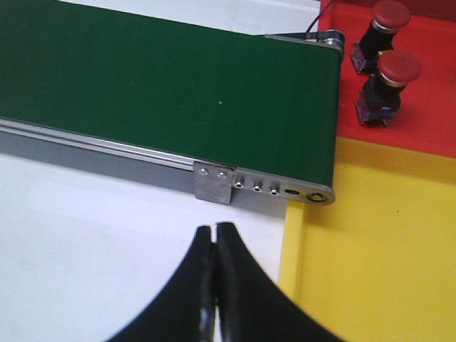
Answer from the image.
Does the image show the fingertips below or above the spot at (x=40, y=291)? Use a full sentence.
The fingertips appear above the spot at (x=40, y=291) in the image.
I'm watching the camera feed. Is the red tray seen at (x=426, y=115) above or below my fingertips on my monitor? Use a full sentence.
The red tray seen at (x=426, y=115) appears above the fingertips in the frame.
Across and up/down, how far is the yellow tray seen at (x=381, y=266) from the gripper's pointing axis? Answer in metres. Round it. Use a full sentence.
Move the gripper 0.14 m to the right and 0.13 m down.
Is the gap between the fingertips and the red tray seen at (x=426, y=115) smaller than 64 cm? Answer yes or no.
Yes
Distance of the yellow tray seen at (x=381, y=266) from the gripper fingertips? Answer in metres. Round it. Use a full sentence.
The Euclidean distance from the gripper fingertips to the yellow tray seen at (x=381, y=266) is 0.26 m.
